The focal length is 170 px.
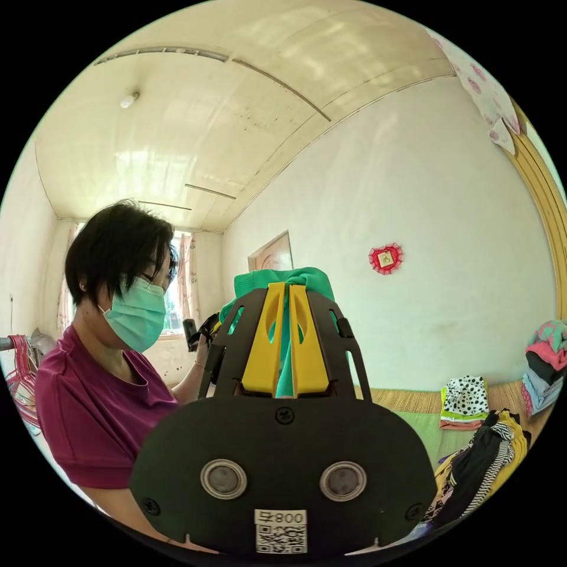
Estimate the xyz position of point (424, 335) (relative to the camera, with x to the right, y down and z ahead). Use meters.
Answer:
(1.043, 0.354, 0.923)

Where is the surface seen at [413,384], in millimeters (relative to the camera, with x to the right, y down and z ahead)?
(1028, 764, 925)

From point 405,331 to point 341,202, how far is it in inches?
54.89

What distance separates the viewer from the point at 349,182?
146.9 cm

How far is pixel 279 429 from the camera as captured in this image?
41 mm

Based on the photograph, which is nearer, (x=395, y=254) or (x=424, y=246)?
(x=424, y=246)

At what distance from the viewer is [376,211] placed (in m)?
1.257

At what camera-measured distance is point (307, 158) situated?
200.3cm

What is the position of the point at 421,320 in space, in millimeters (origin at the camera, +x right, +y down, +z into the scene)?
(1022, 243, 960)

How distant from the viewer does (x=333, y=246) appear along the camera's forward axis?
1708mm

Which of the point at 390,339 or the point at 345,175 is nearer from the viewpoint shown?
the point at 390,339

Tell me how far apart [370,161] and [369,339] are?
1698 mm

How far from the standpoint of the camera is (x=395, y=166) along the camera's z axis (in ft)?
3.309

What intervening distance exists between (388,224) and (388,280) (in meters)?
0.470

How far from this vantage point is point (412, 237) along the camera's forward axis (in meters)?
1.014

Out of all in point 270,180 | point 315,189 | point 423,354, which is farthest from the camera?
point 270,180

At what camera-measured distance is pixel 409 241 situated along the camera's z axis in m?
1.043

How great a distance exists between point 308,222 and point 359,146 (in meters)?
1.129

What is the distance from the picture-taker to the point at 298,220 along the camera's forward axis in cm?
222.2

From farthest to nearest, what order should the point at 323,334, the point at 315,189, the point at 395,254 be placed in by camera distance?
the point at 315,189 → the point at 395,254 → the point at 323,334

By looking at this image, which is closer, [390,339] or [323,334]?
[323,334]

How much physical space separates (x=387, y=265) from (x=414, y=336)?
0.615 meters

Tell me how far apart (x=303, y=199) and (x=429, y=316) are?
202.2 cm
